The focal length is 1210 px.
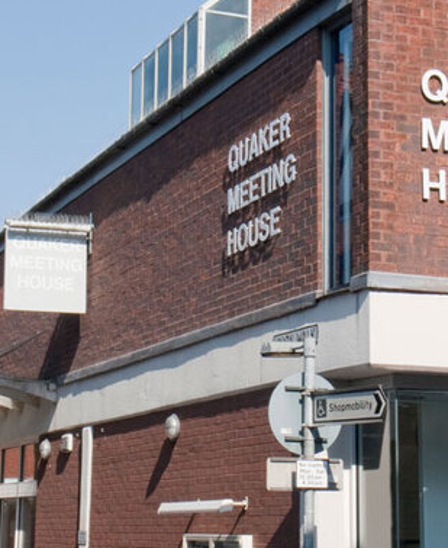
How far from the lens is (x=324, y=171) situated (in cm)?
1141

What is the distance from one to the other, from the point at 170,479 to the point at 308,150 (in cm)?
446

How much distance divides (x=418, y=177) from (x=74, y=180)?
834 cm

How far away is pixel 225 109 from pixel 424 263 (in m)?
3.95

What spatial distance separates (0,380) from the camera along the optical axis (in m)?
17.9

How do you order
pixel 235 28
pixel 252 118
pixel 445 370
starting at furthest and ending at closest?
pixel 235 28, pixel 252 118, pixel 445 370

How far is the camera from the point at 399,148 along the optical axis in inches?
418

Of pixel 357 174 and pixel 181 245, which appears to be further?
pixel 181 245

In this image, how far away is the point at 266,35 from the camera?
41.2ft

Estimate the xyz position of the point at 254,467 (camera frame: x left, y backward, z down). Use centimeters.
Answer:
(-30, -1200, 193)

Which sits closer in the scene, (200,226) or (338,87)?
(338,87)

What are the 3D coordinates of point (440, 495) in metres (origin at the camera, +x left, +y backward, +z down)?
(-1.89, -10.51, 1.94)

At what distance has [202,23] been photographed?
19.1 metres

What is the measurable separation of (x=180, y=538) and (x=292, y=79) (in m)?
5.26

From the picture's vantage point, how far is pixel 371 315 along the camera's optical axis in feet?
33.3

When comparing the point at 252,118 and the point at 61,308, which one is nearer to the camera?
the point at 252,118

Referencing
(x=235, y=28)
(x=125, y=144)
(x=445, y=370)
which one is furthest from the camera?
(x=235, y=28)

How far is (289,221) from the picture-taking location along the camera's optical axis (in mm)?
11857

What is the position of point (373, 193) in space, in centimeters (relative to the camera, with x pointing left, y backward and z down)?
(-129, -1043, -69)

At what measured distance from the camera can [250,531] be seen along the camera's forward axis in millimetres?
11965

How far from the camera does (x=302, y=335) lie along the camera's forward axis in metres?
9.59

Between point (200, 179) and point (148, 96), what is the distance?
7761 mm

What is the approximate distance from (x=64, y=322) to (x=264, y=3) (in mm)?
6175
